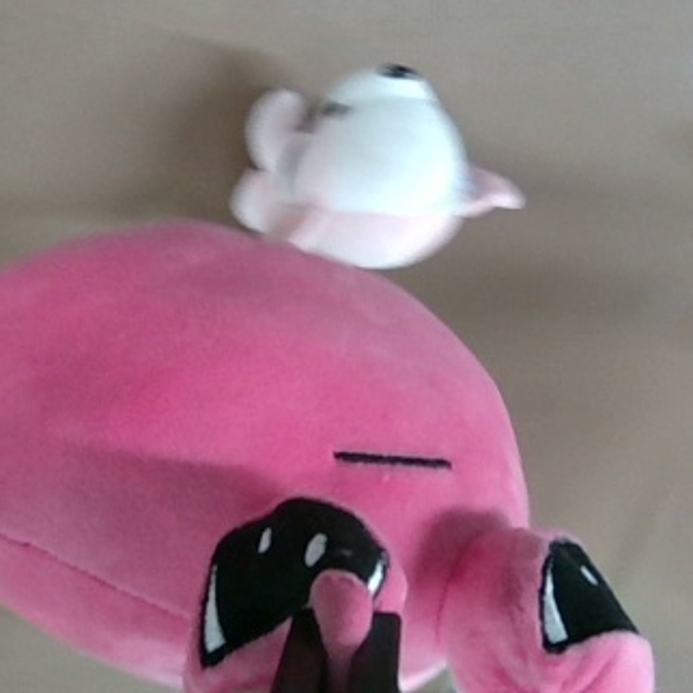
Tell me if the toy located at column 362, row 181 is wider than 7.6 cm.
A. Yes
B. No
A

